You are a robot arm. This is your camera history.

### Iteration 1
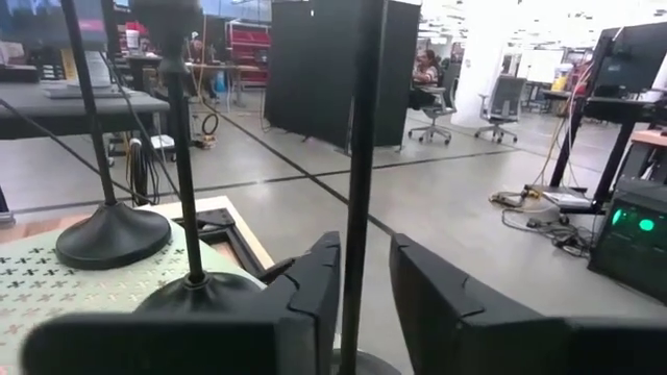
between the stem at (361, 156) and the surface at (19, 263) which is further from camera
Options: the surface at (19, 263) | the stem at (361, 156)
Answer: the surface at (19, 263)

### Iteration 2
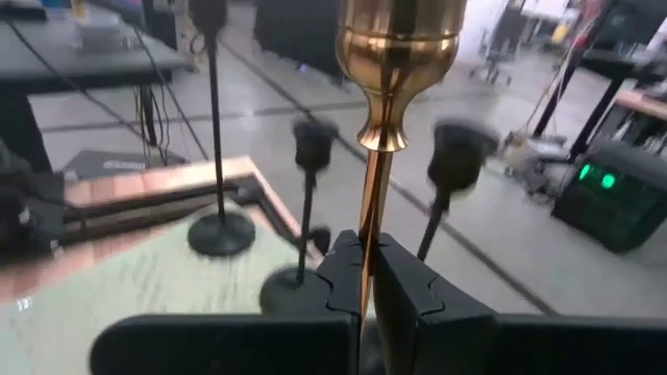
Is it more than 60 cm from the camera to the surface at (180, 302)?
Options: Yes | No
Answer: No
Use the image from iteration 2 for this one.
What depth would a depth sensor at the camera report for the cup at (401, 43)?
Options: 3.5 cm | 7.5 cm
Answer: 7.5 cm
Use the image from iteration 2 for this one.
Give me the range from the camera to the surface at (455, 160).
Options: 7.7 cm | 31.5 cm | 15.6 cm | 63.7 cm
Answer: 15.6 cm

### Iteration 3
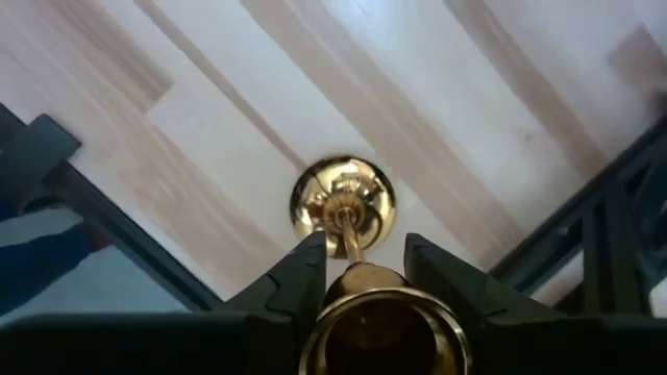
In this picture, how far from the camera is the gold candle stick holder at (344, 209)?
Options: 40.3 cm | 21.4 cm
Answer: 21.4 cm
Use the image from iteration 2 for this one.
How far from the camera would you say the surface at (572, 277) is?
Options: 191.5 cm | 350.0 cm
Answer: 191.5 cm

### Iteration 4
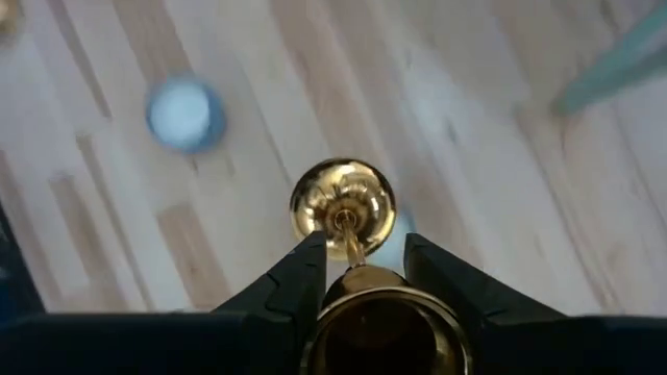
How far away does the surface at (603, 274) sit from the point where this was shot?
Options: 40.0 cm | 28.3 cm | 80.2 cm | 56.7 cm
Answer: 28.3 cm
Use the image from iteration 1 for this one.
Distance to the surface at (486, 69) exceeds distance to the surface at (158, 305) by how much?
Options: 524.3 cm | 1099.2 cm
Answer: 524.3 cm
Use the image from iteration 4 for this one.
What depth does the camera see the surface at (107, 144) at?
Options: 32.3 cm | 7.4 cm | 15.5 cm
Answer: 32.3 cm

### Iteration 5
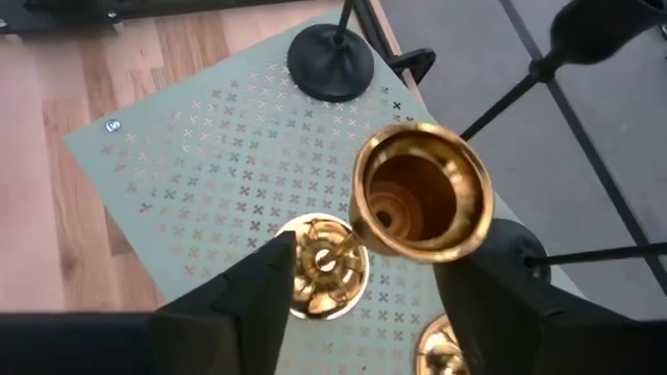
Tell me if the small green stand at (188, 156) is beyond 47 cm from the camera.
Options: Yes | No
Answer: No
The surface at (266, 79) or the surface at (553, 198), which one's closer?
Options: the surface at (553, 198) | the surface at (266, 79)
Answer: the surface at (266, 79)
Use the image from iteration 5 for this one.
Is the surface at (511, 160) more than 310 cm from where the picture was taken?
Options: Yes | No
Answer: No
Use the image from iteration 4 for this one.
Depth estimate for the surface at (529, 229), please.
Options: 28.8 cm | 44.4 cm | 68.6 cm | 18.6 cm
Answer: 28.8 cm
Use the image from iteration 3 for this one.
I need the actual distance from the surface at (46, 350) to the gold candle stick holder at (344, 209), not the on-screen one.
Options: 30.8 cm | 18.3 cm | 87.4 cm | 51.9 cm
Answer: 18.3 cm
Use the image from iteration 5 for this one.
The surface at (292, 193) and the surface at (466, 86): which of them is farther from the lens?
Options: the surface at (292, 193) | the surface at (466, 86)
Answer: the surface at (466, 86)
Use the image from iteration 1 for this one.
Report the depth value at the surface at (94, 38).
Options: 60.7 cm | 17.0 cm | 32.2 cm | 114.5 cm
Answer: 60.7 cm
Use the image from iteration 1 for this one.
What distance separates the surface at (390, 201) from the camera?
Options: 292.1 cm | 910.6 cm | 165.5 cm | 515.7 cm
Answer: 292.1 cm
